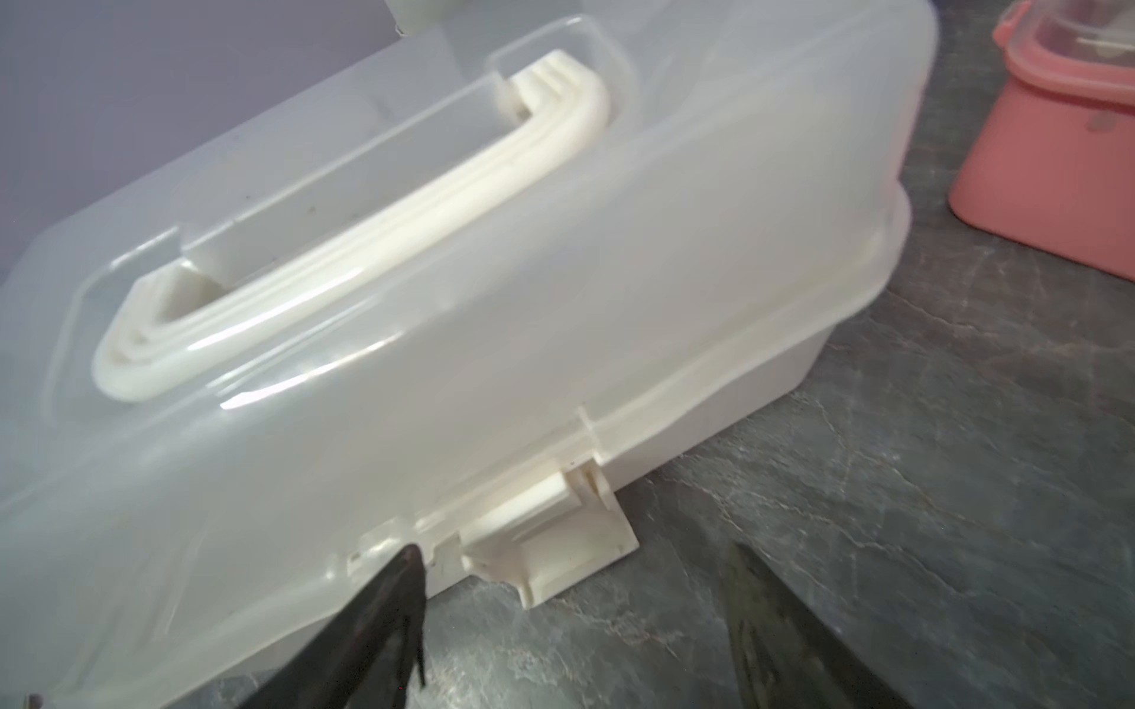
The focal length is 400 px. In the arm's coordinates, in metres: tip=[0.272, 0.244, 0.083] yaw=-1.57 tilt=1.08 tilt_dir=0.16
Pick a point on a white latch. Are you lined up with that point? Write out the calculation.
White latch: pixel (569, 545)
Spot straight below the gripper: (620, 598)
Offset right in the picture ≈ -0.017 m
Offset up in the picture ≈ 0.017 m
Picture right, in the arm's axes = (cos(yaw), sin(yaw)) = (cos(-1.57), sin(-1.57)) = (0.001, -1.000)
Picture up, in the arm's axes = (-sin(yaw), cos(yaw)) = (1.000, 0.001)
Move = offset right · picture right + offset up · picture up = -0.017 · (0.001, -1.000) + 0.017 · (1.000, 0.001) = (0.017, 0.017) m
Goal = tip + move = (0.272, 0.244) + (0.017, 0.017) = (0.289, 0.261) m
Distance to move = √(0.017² + 0.017²) = 0.024 m
Lined up (within 0.02 m)? 0.024 ≥ 0.02, so no
